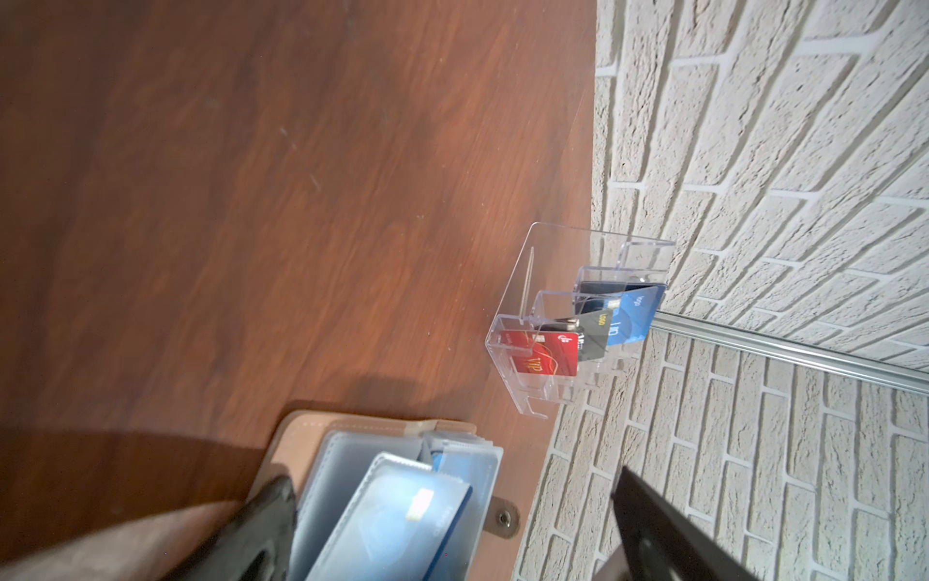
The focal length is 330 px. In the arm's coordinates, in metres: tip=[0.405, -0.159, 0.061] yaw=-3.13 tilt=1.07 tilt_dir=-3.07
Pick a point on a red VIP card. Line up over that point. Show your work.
Red VIP card: pixel (553, 359)
Going straight down, the gripper lands at: (359, 433)
Gap right in the picture: about 0.173 m
Gap up in the picture: about -0.064 m (as if seen from straight overhead; perspective puts the point's pixel above the landing spot)
Picture right, in the arm's axes = (cos(yaw), sin(yaw)) = (cos(-3.13), sin(-3.13)) = (-1.000, -0.012)
Picture up, in the arm's axes = (-sin(yaw), cos(yaw)) = (0.012, -1.000)
Move = gap right * picture right + gap up * picture up = 0.173 * (-1.000, -0.012) + (-0.064) * (0.012, -1.000) = (-0.174, 0.062) m
New position = tip + move = (0.405, -0.159) + (-0.174, 0.062) = (0.231, -0.097) m
Distance to move = sqrt((-0.174)^2 + 0.062^2) = 0.185 m
Lined up already (within 0.02 m)? 0.185 >= 0.02, so no
